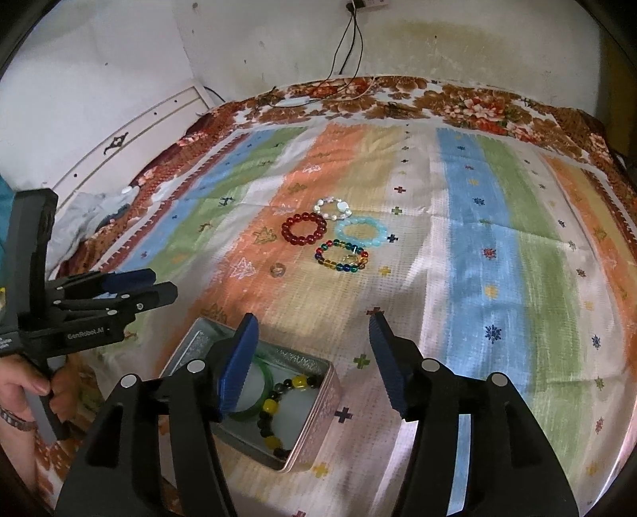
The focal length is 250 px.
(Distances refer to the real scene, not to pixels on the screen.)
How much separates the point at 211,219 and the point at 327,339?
332 millimetres

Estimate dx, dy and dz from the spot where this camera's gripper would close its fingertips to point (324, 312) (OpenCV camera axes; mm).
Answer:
(7, 22, 142)

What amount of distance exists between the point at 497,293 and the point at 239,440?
0.326m

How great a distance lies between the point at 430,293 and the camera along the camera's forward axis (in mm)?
257

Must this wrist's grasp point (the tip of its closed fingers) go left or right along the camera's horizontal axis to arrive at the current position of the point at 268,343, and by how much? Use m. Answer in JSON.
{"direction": "left", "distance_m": 0.040}

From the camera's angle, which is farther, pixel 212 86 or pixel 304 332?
pixel 212 86

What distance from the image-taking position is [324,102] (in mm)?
799

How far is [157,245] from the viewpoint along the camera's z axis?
431mm

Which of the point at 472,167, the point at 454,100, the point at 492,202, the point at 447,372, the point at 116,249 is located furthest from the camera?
the point at 454,100

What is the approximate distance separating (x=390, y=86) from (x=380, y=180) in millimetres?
645

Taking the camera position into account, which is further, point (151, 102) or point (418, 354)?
point (151, 102)

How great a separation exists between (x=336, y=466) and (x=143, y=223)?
65.4cm

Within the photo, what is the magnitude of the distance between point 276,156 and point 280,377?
52.2cm

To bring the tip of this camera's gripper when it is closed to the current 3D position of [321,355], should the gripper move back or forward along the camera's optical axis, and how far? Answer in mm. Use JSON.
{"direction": "forward", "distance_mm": 106}

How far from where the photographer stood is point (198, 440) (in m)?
0.044

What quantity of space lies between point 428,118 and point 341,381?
73.9cm

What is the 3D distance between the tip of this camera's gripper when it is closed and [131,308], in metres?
0.129

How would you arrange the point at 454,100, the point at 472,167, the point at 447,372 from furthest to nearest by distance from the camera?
the point at 454,100 → the point at 472,167 → the point at 447,372

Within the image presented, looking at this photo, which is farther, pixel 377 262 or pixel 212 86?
pixel 212 86

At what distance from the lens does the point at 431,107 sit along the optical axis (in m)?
0.635

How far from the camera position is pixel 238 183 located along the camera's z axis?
0.516 m

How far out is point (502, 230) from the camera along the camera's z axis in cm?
28.9

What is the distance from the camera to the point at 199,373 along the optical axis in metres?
0.070

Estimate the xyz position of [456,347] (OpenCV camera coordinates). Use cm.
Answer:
(14.2, 8.9, 20.9)

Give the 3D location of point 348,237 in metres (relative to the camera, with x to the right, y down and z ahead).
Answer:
(0.044, -0.033, 0.341)

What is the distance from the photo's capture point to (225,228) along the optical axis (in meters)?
0.410

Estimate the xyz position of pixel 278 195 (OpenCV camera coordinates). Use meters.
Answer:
(-0.073, -0.123, 0.451)
